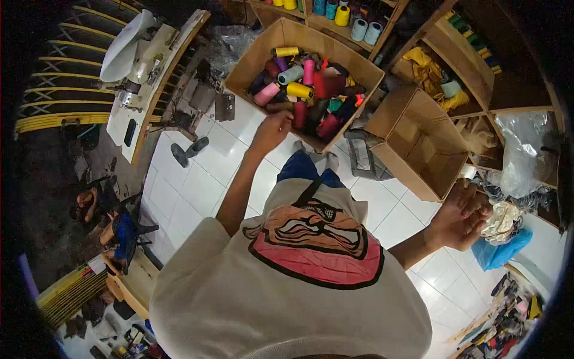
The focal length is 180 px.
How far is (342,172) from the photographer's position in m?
1.287

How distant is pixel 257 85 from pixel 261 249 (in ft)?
2.129

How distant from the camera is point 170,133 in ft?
4.823

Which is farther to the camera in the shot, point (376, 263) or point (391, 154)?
point (391, 154)

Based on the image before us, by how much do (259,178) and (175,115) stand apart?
105.2cm

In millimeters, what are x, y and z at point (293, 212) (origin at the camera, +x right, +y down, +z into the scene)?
(5, 51, 328)

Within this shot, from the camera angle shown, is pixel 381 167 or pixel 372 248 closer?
pixel 372 248

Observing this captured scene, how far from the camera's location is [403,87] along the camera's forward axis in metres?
0.613

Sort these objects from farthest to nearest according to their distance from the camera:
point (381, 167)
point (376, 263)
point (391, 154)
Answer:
point (381, 167) → point (391, 154) → point (376, 263)

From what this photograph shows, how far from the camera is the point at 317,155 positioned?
121.5 centimetres

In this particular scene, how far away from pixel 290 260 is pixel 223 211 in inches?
9.48

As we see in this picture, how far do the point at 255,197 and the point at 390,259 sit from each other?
4.255 ft

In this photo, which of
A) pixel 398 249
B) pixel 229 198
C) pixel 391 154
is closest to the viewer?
pixel 398 249

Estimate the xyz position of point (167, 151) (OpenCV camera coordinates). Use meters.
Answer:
(-1.234, -0.330, 1.513)

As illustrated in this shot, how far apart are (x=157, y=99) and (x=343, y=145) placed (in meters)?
1.265

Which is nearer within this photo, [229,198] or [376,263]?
[376,263]

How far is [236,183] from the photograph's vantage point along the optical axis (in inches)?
15.96

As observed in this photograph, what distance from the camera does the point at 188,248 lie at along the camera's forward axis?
0.759 ft

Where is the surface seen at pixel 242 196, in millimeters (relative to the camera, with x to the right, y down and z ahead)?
(-111, 29, 414)

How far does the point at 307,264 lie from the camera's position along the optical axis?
8.06 inches

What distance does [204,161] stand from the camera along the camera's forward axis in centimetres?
148.7

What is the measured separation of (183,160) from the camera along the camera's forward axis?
152.1 cm

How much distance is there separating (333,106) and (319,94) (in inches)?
3.04
